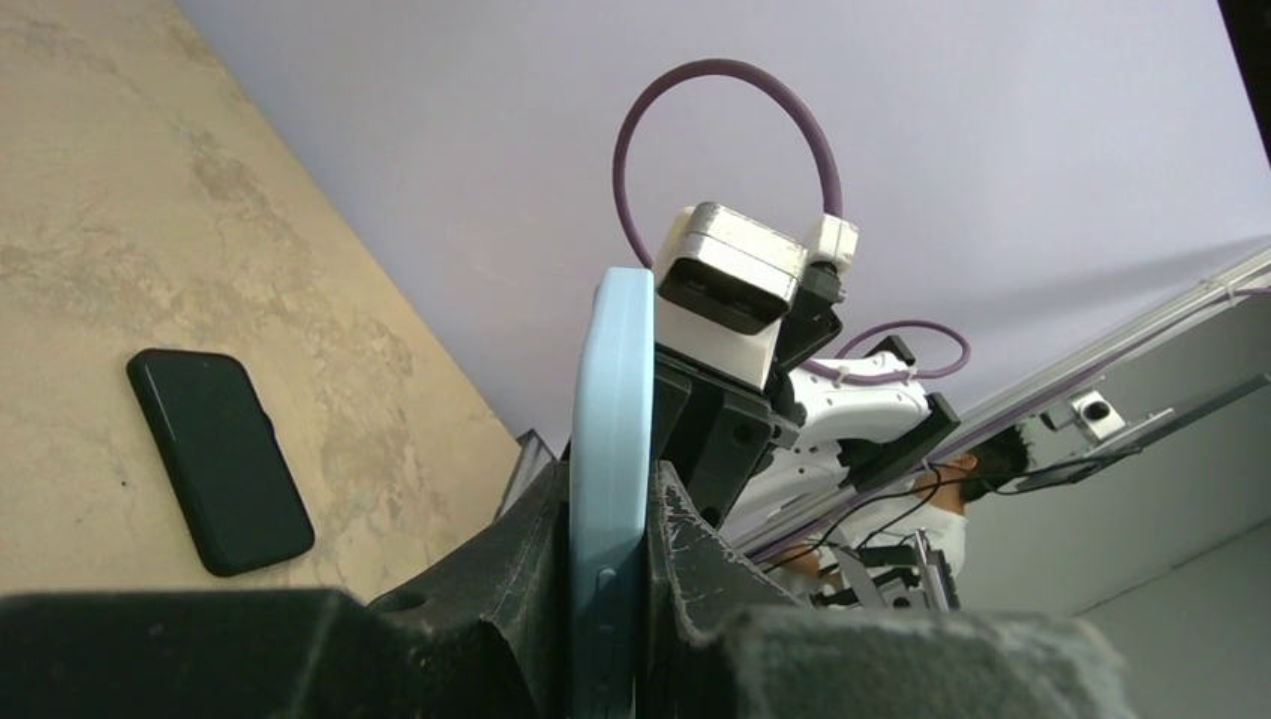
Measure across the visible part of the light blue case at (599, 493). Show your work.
Physical size ~ 1.2 cm
Edges: (570, 492), (646, 495)
Size in the image = sqrt((646 - 570)**2 + (495 - 492)**2) = 76 px
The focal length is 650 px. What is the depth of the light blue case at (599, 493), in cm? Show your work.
Depth = focal length * physical size / size in the image = 650 * 1.2 / 76 = 10.3 cm
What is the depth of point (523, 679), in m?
0.068
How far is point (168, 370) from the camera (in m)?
0.393
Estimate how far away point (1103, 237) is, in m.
0.764
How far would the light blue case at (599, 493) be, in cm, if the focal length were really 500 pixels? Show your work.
Depth = focal length * physical size / size in the image = 500 * 1.2 / 76 = 7.9 cm
